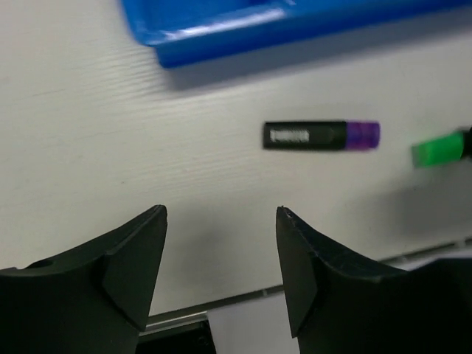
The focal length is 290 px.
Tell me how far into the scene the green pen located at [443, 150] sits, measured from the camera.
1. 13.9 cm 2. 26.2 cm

2

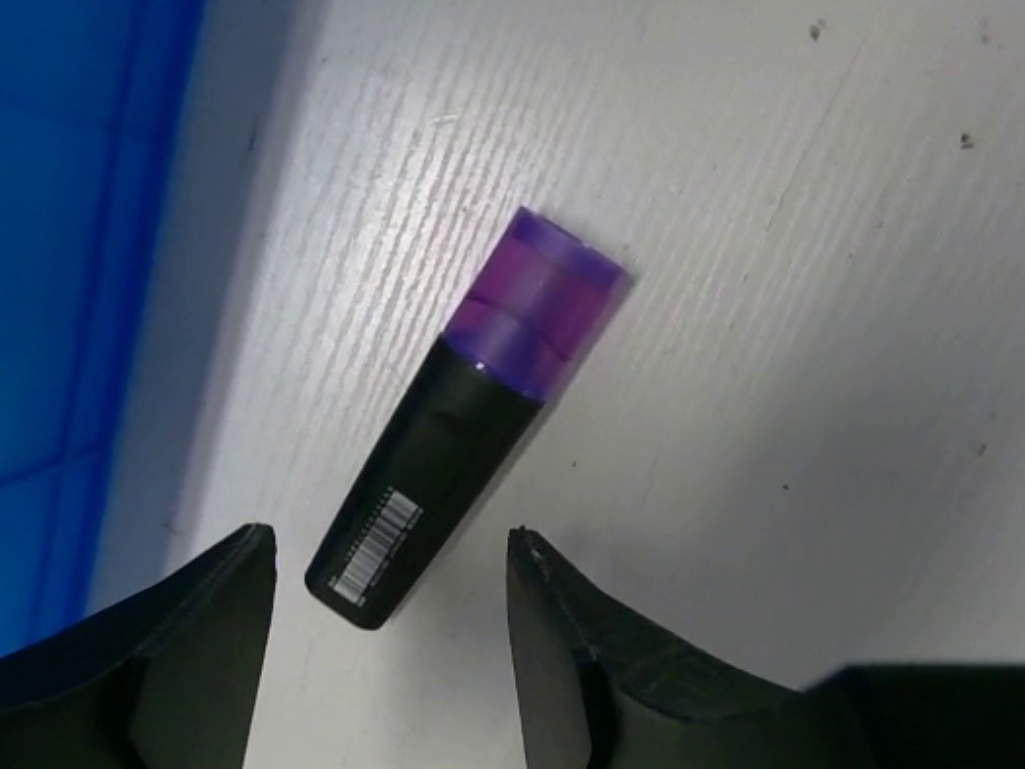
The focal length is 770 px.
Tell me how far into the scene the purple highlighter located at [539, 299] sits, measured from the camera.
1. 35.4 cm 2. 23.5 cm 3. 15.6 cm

3

